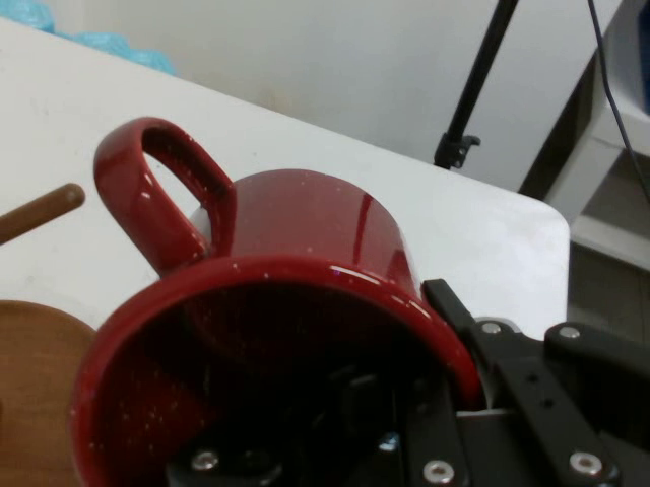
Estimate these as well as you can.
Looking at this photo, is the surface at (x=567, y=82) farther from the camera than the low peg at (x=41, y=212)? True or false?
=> true
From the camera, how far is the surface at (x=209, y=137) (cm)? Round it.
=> 52 cm
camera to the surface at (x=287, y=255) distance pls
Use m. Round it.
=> 0.12 m
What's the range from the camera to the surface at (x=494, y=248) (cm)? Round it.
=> 50 cm
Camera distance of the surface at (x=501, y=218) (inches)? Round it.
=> 21 in
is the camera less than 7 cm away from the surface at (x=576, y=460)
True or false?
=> false
